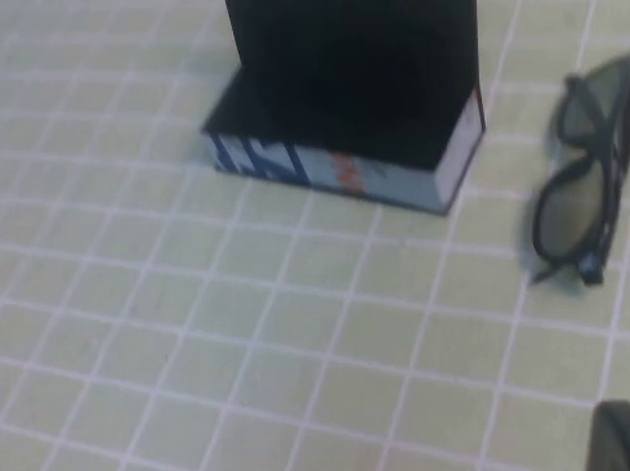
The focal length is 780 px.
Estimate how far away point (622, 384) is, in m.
0.384
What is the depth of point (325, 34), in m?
0.454
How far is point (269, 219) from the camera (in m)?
0.498
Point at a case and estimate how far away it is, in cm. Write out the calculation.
Position in the image: (348, 71)
Edge pixels: (217, 104), (481, 104)
Size in pixels = 481 - 217 = 264 px
Actual size ≈ 16.9 cm
Depth = focal length × actual size / size in pixels = 780 × 16.9 / 264 = 49.9 cm
